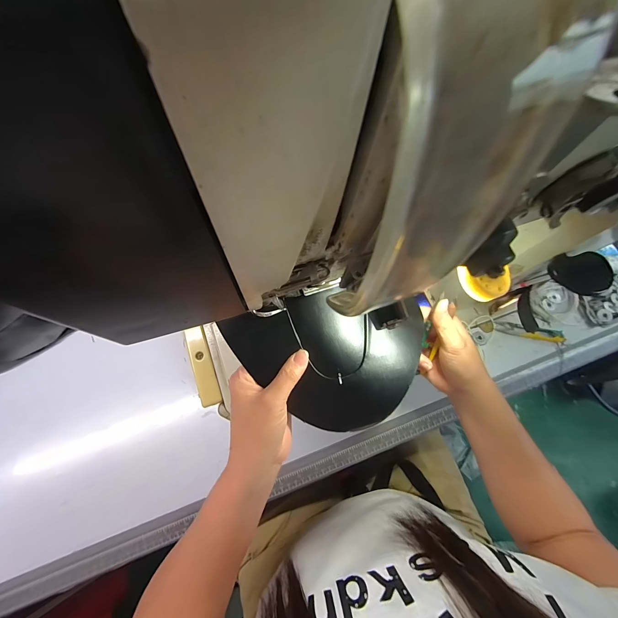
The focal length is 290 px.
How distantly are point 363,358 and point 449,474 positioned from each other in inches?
15.12

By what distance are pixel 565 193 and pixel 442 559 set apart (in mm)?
279

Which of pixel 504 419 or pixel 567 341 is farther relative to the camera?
pixel 567 341

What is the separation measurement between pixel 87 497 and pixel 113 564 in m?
0.086

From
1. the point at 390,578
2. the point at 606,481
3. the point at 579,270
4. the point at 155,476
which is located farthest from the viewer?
the point at 606,481

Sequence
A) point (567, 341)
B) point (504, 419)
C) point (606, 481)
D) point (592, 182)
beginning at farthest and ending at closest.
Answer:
point (606, 481) → point (567, 341) → point (504, 419) → point (592, 182)

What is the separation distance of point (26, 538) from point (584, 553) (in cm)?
62.1

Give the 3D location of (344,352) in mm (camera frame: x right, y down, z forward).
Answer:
(34, 41, 277)

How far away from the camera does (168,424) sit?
16.28 inches

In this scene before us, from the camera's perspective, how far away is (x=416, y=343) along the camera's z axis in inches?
11.35

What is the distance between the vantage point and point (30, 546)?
354 millimetres

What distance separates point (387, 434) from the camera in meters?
0.424

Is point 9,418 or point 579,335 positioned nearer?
point 9,418

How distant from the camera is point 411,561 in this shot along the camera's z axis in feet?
0.822

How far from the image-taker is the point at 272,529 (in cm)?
46.7

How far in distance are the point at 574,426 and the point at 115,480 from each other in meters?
1.520

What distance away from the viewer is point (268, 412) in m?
0.244

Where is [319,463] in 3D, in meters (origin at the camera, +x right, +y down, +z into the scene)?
(0.014, 0.215, 0.408)

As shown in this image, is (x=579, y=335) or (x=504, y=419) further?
(x=579, y=335)

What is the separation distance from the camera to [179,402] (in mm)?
427

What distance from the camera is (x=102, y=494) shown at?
1.243 ft

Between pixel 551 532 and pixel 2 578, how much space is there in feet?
2.018

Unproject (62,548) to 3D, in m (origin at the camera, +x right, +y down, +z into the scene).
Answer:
(-0.297, 0.289, 0.354)
